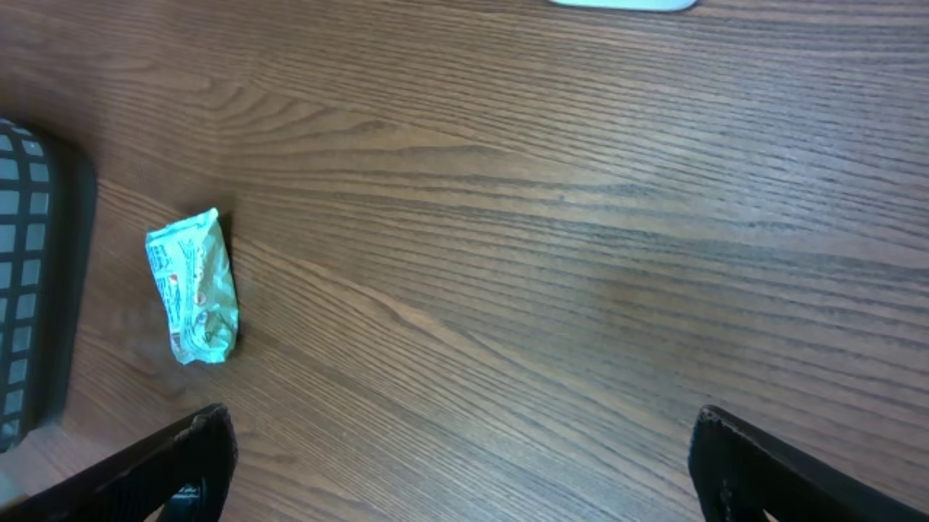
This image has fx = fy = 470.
The estimated depth of the packet at (185, 247) from the camera is 392 millimetres.
To grasp the packet at (185, 247), the gripper must open about 61 millimetres.
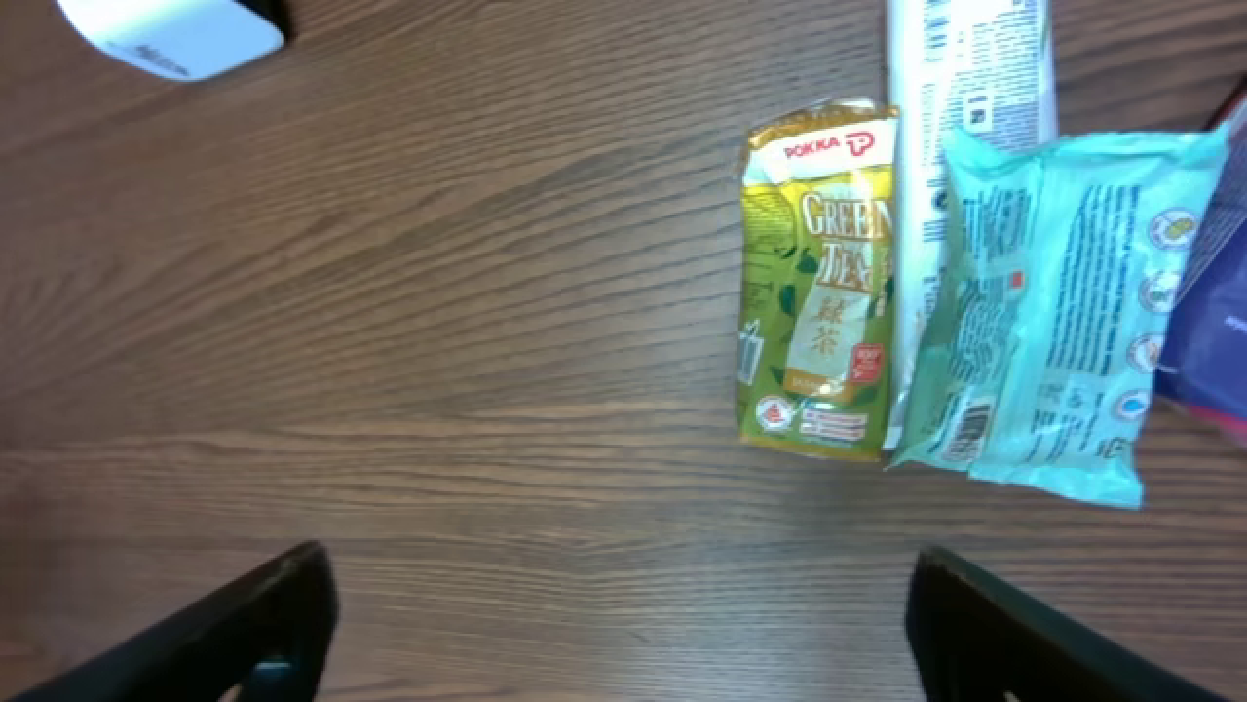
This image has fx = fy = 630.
The estimated depth of the packet at (815, 176) from the camera is 223 millimetres.
